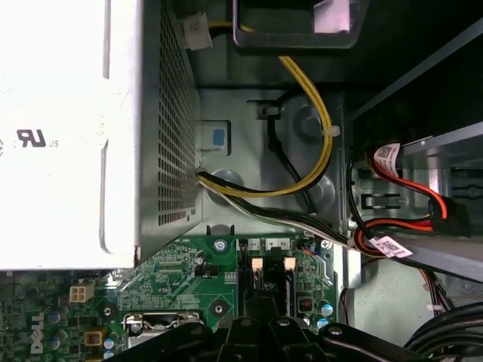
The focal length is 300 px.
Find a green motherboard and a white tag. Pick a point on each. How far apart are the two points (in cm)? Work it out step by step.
Green motherboard: at (61, 316), depth: about 19.9 cm
White tag: at (386, 154), depth: about 15.6 cm
Difference across the image: about 22.3 cm
Depth difference = 19.9 - 15.6 = 4.3 cm
Distance = sqrt(difference across the image^2 + depth difference^2) = sqrt(22.3^2 + 4.3^2) = 22.7 cm
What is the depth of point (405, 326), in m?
0.226
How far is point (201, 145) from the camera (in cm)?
22.0
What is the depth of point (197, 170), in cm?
19.2
